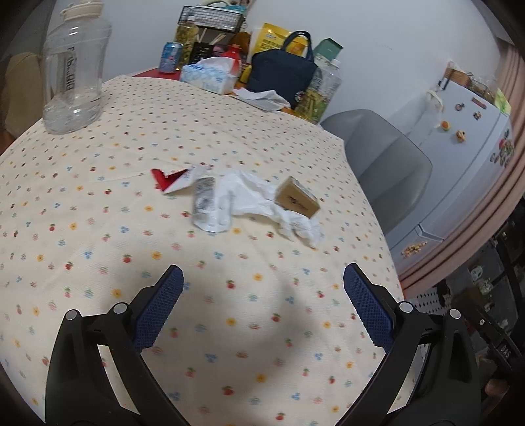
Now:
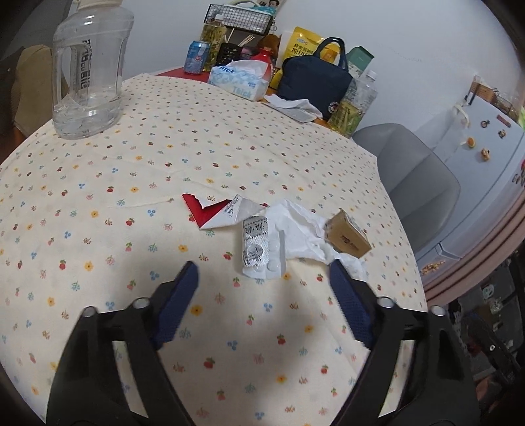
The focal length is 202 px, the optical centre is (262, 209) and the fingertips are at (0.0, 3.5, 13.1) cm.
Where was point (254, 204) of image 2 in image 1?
[206, 170]
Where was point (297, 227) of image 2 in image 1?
[247, 191]
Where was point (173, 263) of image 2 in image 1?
[140, 220]
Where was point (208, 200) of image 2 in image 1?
[171, 172]
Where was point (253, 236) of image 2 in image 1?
[202, 191]
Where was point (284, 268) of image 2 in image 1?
[232, 221]
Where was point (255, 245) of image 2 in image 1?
[203, 198]
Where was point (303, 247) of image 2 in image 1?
[250, 206]
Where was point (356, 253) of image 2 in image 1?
[305, 212]
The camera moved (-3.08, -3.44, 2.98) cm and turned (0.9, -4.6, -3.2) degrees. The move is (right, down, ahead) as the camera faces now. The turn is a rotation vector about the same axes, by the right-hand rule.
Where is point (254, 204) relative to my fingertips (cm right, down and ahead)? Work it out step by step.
In image 1: (206, 170)
Lens distortion: small
Without the rotation = (206, 170) rotated by (-0.9, 4.6, 3.2) degrees = (225, 171)
Parallax in y = 171 − 204 = -33 px
Pixels from centre = 171 − 209 = -38 px
Depth = (focal length × move down − pixels from centre × move ahead) / parallax = (202 × (-3.44) − (-38) × 2.98) / (-33) = (-694.88 − (-113.24)) / (-33) = -581.64 / (-33) = 17.6 cm
Right of the camera = (x − centre x) × depth / focal length = (254 − 262) × 17.6 / 202 = -0.7 cm
Down from the camera = (y − centre y) × depth / focal length = (204 − 209) × 17.6 / 202 = -0.4 cm
From the fingertips = (right, down, depth) − fingertips = (-0.7, -0.4, 17.6) − (0.0, 3.5, 13.1) = (-0.7, -3.9, 4.5) cm
Between the fingers? no
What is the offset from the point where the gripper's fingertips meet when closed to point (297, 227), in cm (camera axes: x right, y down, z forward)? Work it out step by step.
In image 1: (247, 191)
Lens distortion: small
Without the rotation = (247, 191) rotated by (-0.9, 4.6, 3.2) degrees = (264, 194)
Parallax in x = 264 − 297 = -33 px
Pixels from centre = 264 − 262 = 2 px
Depth = (focal length × move right − pixels from centre × move ahead) / parallax = (202 × (-3.08) − 2 × 2.98) / (-33) = (-622.16 − 5.96) / (-33) = -628.12 / (-33) = 19.0 cm
Right of the camera = (x − centre x) × depth / focal length = (297 − 262) × 19.0 / 202 = 3.3 cm
Down from the camera = (y − centre y) × depth / focal length = (227 − 209) × 19.0 / 202 = 1.7 cm
From the fingertips = (right, down, depth) − fingertips = (3.3, 1.7, 19.0) − (0.0, 3.5, 13.1) = (3.3, -1.8, 5.9) cm
Between the fingers? no
